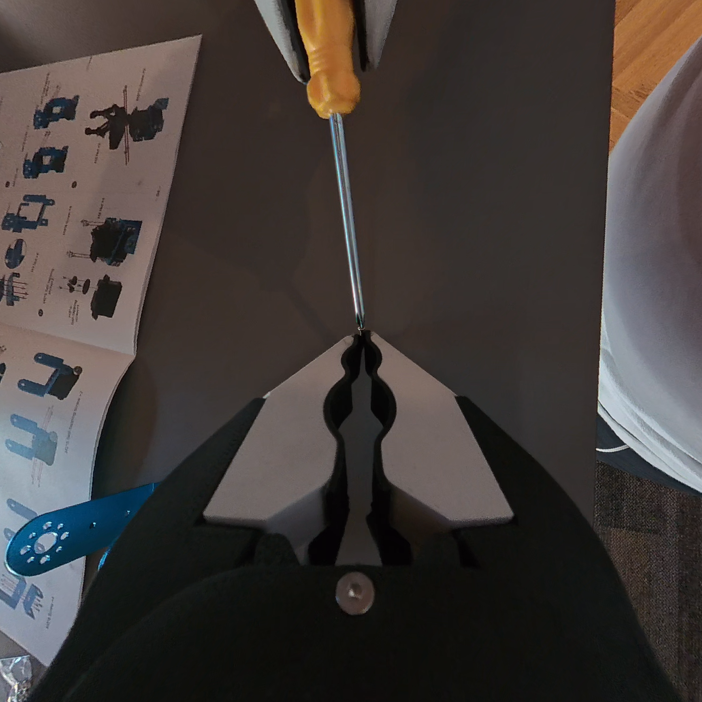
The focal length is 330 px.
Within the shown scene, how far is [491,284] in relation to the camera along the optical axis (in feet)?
0.463

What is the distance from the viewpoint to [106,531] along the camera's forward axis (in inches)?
6.51

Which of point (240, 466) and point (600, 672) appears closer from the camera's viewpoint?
point (600, 672)

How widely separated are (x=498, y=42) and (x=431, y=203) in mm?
77

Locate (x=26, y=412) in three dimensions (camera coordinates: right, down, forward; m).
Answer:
(-0.213, 0.042, 0.224)

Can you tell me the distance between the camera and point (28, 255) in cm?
26.1

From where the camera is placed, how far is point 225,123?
0.208 metres

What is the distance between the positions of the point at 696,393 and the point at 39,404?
38.8 centimetres

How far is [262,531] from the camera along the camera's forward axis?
0.063 metres

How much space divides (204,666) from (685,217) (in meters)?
0.222

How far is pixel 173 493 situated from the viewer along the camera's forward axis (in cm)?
7.0

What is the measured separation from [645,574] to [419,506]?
135.4 centimetres

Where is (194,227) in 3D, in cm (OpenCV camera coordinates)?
(-9.4, -7.4, 20.7)

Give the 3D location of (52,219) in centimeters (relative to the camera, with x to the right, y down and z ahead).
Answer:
(-22.0, -9.6, 25.8)

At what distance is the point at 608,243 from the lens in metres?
0.188

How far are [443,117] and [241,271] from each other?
129mm

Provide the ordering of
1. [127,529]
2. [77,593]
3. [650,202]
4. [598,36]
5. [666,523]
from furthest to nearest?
[666,523] → [77,593] → [650,202] → [598,36] → [127,529]

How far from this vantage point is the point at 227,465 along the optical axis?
0.076 m

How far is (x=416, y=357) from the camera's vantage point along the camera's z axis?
5.87 inches

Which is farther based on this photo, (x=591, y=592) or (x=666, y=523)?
(x=666, y=523)

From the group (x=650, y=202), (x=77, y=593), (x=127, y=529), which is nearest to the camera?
(x=127, y=529)

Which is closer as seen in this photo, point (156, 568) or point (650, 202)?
point (156, 568)

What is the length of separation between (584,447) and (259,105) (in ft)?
0.798
